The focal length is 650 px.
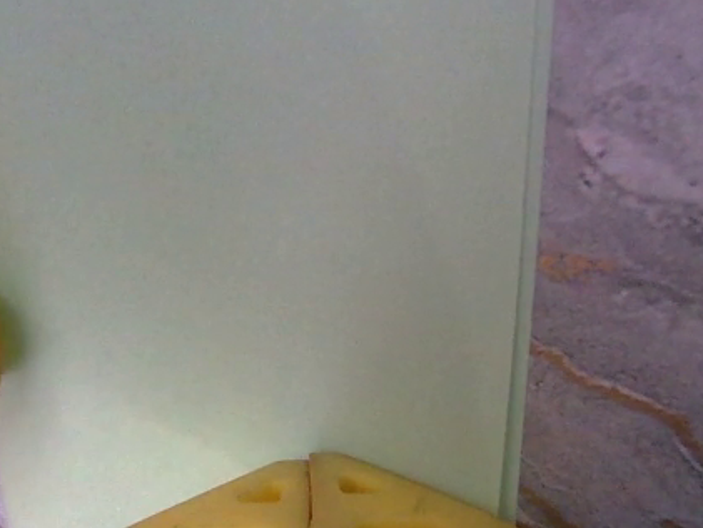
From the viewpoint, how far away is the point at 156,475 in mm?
120

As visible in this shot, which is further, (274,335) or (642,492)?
(274,335)

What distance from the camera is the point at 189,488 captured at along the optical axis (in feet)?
0.376

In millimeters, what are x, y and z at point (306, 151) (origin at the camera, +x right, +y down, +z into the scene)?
(-6, -14, 80)

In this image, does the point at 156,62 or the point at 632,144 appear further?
the point at 156,62

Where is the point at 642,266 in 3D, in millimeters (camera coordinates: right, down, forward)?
(26, 0, 61)

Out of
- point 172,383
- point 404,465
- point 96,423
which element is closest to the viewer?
point 404,465

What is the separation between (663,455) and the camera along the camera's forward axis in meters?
0.064

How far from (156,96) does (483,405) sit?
6.2cm

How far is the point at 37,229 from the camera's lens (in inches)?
5.01

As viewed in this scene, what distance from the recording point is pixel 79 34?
0.101 metres

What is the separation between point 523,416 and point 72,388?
0.323ft

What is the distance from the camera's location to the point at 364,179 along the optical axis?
0.076 meters

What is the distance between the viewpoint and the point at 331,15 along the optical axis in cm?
7.2

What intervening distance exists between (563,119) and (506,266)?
0.63 inches

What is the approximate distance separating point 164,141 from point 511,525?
0.069m

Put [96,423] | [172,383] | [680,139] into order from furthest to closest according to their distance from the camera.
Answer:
[96,423], [172,383], [680,139]

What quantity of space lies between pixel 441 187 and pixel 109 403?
86 millimetres

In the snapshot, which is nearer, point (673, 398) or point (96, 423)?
point (673, 398)

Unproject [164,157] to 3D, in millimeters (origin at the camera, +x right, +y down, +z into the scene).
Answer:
(-28, -16, 96)

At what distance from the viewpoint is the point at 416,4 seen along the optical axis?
2.60 inches

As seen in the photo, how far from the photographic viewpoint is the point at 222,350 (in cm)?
10.0

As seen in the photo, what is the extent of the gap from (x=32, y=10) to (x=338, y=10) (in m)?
0.067
